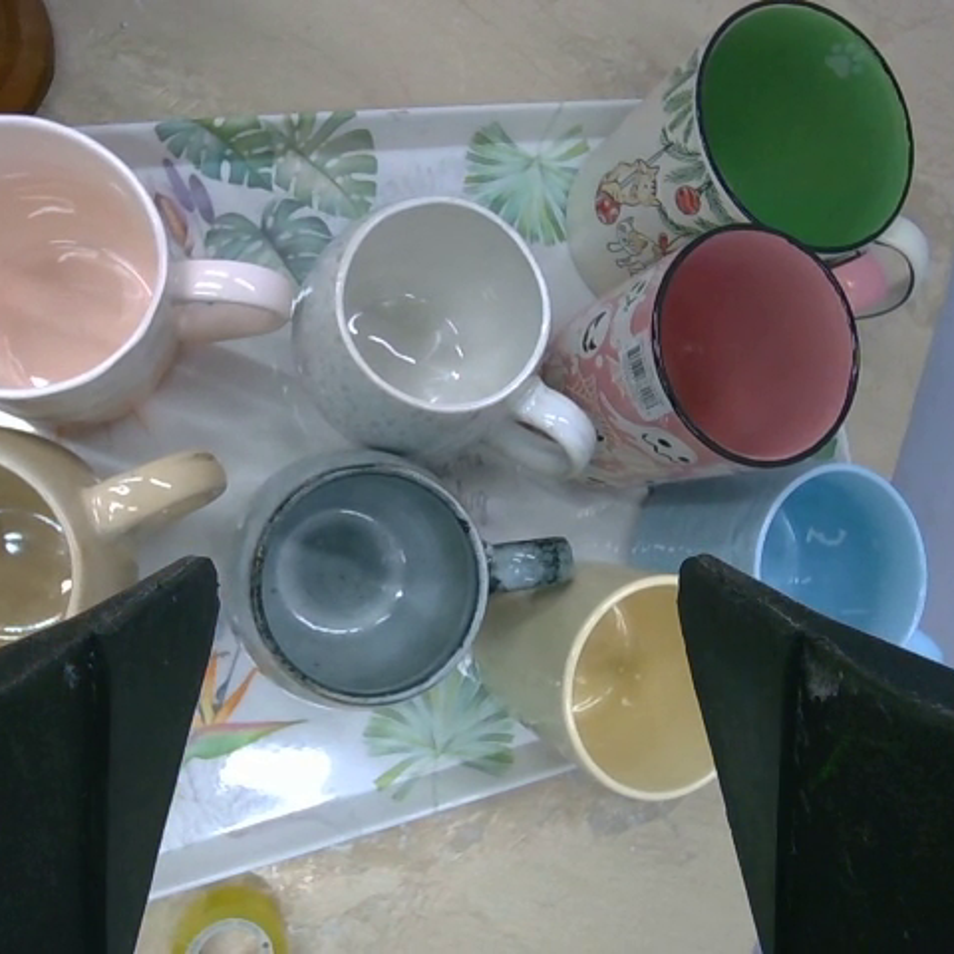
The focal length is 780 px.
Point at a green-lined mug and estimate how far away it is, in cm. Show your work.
Location: (778, 130)
Opposite edges: (607, 140), (910, 165)
Size in pixels = sqrt((910 - 607)^2 + (165 - 140)^2) = 304 px
Actual size ≈ 12.3 cm
Depth = focal length * actual size / size in pixels = 780 * 12.3 / 304 = 31.6 cm
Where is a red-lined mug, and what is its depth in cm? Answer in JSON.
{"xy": [714, 366], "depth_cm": 34.1}
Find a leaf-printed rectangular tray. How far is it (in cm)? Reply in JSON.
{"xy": [287, 776], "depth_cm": 33.2}
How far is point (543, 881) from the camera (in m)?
0.369
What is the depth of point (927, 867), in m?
0.073
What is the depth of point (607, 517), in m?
0.381
